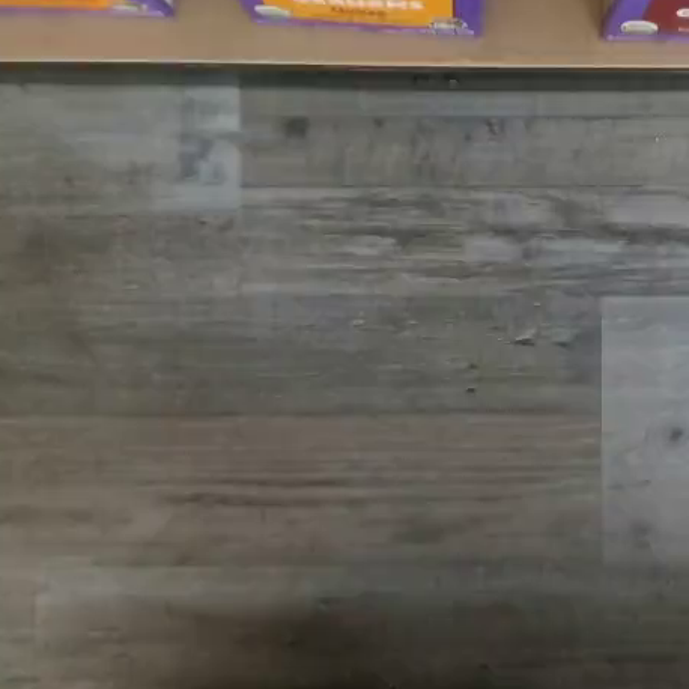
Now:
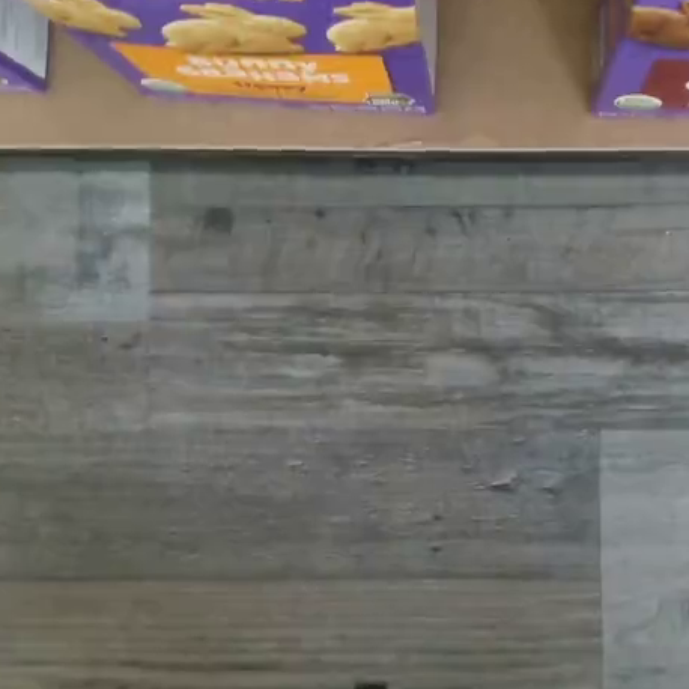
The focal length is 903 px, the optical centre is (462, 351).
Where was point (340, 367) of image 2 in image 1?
[395, 247]
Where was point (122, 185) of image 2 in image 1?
[217, 99]
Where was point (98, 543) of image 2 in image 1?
[202, 387]
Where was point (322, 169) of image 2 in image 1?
[379, 85]
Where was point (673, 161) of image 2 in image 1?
[662, 81]
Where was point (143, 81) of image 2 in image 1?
[257, 8]
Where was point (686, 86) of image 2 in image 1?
[677, 14]
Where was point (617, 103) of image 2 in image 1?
[623, 27]
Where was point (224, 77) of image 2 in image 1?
[325, 4]
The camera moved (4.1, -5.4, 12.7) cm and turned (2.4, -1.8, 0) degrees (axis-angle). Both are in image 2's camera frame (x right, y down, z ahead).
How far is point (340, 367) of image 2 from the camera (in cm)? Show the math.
In image 1: (395, 247)
Lens distortion: small
With the camera's turn undone = (395, 247) rotated by (-2.4, 1.8, 0) degrees = (424, 285)
Disparity in x = 424 − 340 = 84 px
Pixels from centre = 424 − 462 = -38 px
Depth = (focal length × move right − pixels from centre × move ahead) ÷ disparity = (903 × 4.1 − (-38) × 12.7) ÷ 84 = (3702.3 − (-482.6)) ÷ 84 = 4184.9 ÷ 84 = 49.8 cm
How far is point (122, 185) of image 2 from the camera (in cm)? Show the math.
In image 1: (217, 99)
Lens distortion: small
With the camera's turn undone = (217, 99) rotated by (-2.4, 1.8, 0) degrees = (250, 141)
Disparity in x = 250 − 122 = 128 px
Pixels from centre = 250 − 462 = -212 px
Depth = (focal length × move right − pixels from centre × move ahead) ÷ disparity = (903 × 4.1 − (-212) × 12.7) ÷ 128 = (3702.3 − (-2692.4)) ÷ 128 = 6394.7 ÷ 128 = 50.0 cm
